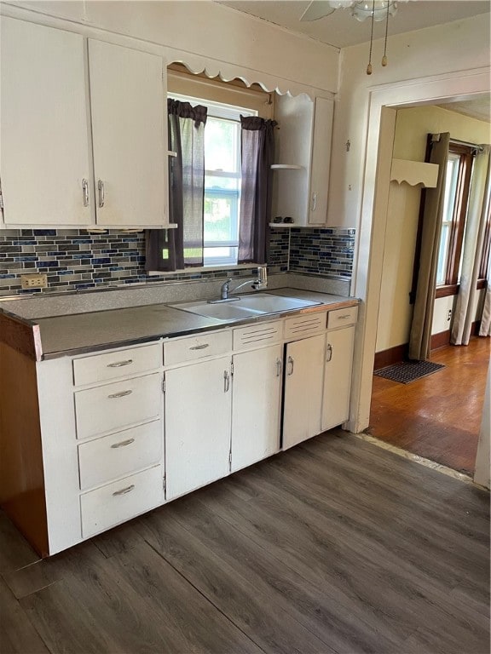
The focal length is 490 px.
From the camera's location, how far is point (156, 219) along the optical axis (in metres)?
2.42

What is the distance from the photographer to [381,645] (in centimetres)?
172

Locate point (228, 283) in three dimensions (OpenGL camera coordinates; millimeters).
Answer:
(-110, 270, -3049)

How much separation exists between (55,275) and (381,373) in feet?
10.2

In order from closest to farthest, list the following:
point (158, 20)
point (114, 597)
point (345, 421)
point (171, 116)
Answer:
1. point (114, 597)
2. point (158, 20)
3. point (171, 116)
4. point (345, 421)

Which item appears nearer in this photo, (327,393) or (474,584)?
(474,584)

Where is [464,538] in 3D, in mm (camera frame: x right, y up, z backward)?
(1032, -1000, -2293)

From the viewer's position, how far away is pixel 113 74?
2139 mm

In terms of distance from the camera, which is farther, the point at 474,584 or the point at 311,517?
the point at 311,517

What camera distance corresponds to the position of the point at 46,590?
1.91 metres

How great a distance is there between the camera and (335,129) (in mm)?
3131

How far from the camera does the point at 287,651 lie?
168 cm

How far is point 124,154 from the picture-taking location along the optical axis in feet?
7.34

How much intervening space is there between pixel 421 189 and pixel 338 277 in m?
1.89

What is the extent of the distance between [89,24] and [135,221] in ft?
2.73

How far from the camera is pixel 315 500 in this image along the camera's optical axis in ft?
8.38

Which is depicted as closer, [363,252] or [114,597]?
[114,597]

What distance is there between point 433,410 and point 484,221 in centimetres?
260

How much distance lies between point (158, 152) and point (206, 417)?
1326mm

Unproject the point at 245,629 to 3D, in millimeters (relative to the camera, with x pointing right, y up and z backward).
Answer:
(2, -1100, -1764)

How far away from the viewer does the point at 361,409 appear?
3334 millimetres

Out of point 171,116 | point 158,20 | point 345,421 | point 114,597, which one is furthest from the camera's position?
point 345,421

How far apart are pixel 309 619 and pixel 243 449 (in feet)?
3.27
